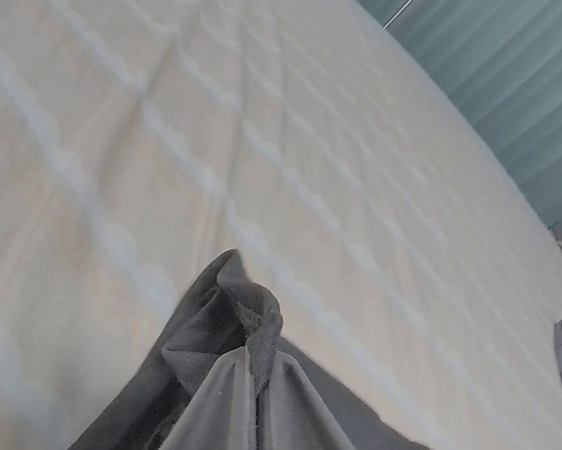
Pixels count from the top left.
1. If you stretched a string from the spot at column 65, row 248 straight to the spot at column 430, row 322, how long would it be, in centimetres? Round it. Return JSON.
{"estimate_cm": 30}
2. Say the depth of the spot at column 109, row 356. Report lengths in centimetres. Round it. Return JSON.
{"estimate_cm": 13}
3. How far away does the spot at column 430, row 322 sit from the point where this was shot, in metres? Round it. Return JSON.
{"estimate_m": 0.30}
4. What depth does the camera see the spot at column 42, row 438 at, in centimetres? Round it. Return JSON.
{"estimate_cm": 10}
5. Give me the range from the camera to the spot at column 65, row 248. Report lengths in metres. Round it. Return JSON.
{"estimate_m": 0.14}
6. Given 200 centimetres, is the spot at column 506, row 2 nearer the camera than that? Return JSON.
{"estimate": true}
